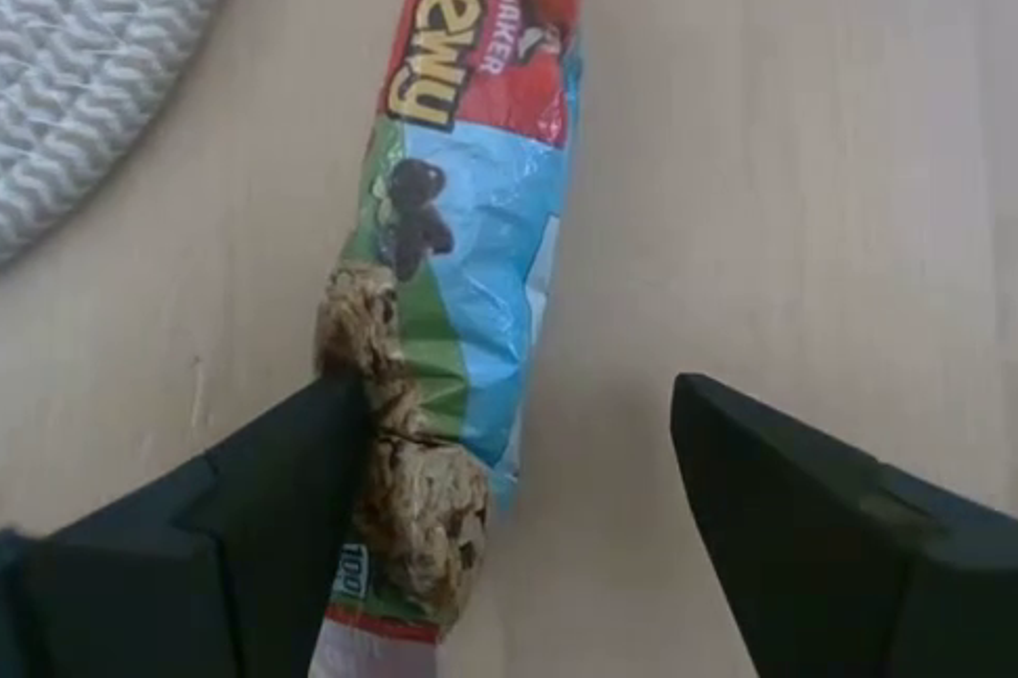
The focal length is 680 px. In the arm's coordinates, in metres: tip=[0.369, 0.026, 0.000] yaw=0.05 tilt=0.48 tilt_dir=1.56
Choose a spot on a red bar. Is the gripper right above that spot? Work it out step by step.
Red bar: at (459, 281)
Where the gripper would land: (524, 416)
Error right in the picture ≈ -0.011 m
Error up in the picture ≈ 0.019 m
Picture right, in the arm's axes = (cos(yaw), sin(yaw)) = (cos(0.05), sin(0.05)) = (0.999, 0.050)
Picture up, in the arm's axes = (-sin(yaw), cos(yaw)) = (-0.050, 0.999)
Move = error right * picture right + error up * picture up = -0.011 * (0.999, 0.050) + 0.019 * (-0.050, 0.999) = (-0.012, 0.018) m
Target = tip + move = (0.369, 0.026) + (-0.012, 0.018) = (0.357, 0.044) m
Distance to move = sqrt((-0.012)^2 + 0.018^2) = 0.022 m
Lined up (within 0.02 m)? 0.022 >= 0.02, so no
